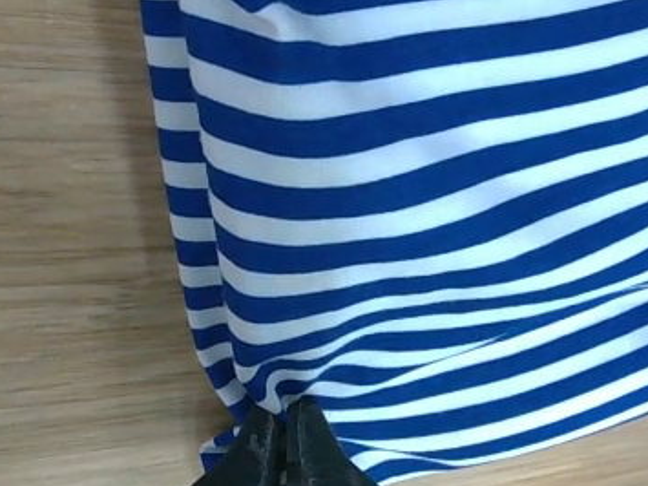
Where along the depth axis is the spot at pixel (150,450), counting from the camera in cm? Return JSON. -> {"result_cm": 14.4}
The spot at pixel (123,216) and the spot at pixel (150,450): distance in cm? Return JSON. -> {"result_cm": 5.1}
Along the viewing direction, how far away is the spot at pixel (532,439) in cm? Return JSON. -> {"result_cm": 17.6}
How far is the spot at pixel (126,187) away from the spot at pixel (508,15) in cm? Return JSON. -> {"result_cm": 7.4}
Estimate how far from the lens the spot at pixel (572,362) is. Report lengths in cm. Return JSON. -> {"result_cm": 17.3}
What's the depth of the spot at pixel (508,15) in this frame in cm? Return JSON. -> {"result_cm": 13.3}
